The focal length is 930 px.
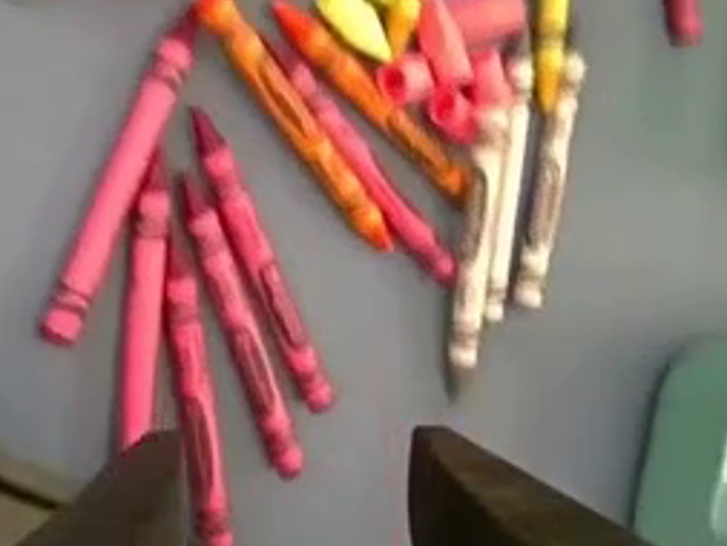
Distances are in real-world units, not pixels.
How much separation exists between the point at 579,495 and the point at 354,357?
114 millimetres

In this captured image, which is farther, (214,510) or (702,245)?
(702,245)

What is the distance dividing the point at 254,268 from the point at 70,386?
0.058 meters

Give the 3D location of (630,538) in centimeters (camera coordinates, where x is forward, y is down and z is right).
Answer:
(8.1, 2.2, 2.2)

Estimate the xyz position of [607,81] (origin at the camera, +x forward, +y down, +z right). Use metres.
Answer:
(0.326, -0.062, 0.077)

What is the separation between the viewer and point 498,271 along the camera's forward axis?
0.984 feet

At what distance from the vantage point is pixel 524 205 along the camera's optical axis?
31.2 cm

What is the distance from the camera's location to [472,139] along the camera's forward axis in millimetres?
284

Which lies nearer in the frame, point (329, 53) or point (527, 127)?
point (329, 53)

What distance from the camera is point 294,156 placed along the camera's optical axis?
260 mm

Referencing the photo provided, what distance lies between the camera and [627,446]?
0.355 metres

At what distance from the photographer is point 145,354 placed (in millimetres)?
232

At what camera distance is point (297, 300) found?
0.871ft

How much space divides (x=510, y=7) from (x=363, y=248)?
81 mm

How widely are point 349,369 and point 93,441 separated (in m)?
0.081

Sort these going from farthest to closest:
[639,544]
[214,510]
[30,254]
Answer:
[214,510] → [30,254] → [639,544]

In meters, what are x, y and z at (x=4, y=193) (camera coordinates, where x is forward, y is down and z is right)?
(0.214, -0.019, -0.086)

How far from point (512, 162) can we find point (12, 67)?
0.152m

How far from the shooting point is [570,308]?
1.081ft

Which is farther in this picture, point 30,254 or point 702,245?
point 702,245

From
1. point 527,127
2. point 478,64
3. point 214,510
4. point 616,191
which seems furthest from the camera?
point 616,191

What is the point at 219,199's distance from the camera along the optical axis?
9.64 inches

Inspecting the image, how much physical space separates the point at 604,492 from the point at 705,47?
160mm
